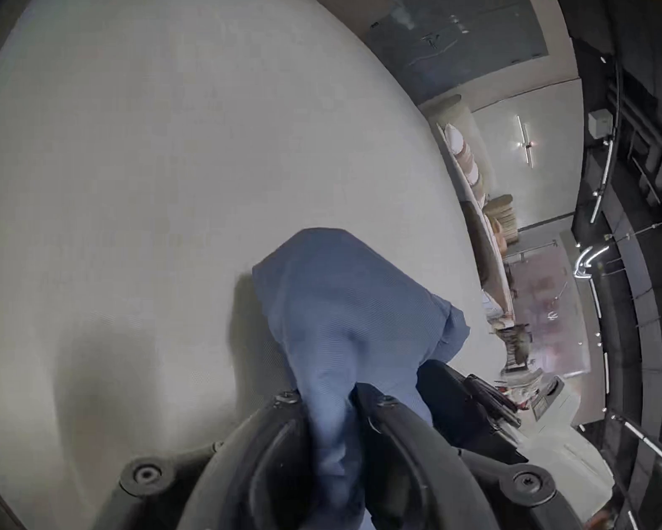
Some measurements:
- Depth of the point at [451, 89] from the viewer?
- Approx. 209.3 cm
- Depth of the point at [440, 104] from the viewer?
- Approx. 227.5 cm
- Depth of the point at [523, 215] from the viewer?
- Approx. 395.4 cm
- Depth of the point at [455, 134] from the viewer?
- Approx. 226.5 cm
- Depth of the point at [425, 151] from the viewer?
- Approx. 63.4 cm
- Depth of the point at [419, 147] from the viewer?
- Approx. 58.8 cm
